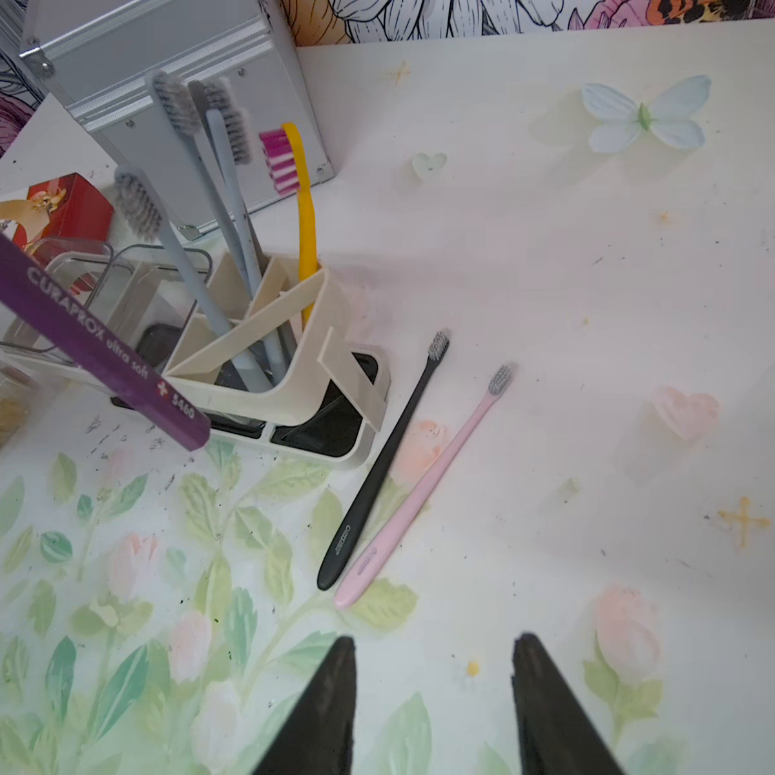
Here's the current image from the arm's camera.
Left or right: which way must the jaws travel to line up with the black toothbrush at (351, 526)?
Left
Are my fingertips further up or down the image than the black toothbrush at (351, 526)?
Down
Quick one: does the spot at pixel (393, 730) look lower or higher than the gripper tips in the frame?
Lower
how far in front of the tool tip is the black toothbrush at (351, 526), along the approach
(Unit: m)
0.161 metres
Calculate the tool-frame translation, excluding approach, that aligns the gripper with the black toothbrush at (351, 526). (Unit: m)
Left 0.056 metres, down 0.108 metres
